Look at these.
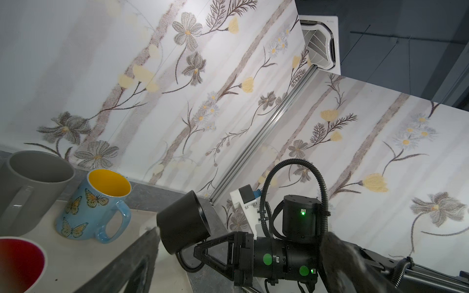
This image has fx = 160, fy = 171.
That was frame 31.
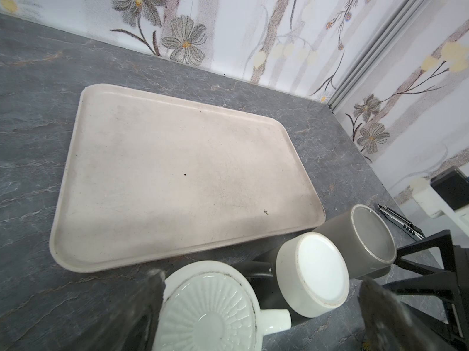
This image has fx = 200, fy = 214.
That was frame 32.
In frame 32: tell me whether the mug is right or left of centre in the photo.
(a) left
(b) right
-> b
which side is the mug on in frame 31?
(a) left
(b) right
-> a
